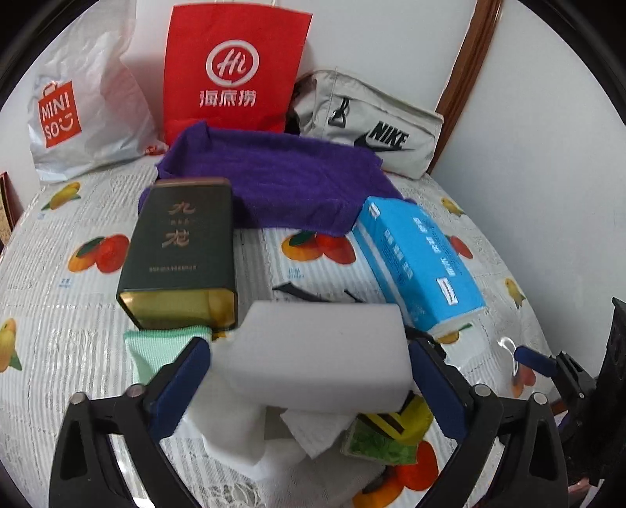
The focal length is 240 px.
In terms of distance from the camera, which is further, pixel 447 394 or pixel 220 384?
pixel 220 384

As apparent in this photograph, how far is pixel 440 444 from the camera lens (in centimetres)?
14.7

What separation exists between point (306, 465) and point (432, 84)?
2.777ft

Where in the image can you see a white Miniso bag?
[82, 106]

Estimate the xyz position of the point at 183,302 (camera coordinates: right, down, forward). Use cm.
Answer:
(-7.7, 1.9, 13.3)

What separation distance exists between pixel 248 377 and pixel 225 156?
348mm

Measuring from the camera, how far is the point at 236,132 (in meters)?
0.339

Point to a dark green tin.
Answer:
(180, 250)

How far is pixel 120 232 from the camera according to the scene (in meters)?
0.202

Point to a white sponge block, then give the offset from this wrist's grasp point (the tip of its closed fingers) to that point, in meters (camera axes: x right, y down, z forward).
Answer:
(321, 356), offset (0.006, 0.002, -0.032)

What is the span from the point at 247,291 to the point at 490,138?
72.1 cm

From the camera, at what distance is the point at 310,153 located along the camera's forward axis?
15.44 inches

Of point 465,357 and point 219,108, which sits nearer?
point 465,357

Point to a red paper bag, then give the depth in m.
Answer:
(235,70), 0.271 m

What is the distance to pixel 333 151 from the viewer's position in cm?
39.9

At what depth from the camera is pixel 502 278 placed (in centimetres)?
34.5

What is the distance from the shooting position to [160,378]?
70 mm

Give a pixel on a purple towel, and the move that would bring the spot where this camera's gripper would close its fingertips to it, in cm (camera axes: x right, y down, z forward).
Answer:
[286, 180], offset (-3.3, -16.6, 19.7)

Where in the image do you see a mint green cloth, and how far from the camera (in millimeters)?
(157,348), 143 millimeters

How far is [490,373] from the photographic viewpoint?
20.5cm

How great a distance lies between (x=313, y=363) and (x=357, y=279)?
0.163 m

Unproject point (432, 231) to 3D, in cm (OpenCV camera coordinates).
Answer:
(13.5, -4.4, 23.6)

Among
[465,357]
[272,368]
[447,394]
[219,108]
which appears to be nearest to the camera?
[447,394]
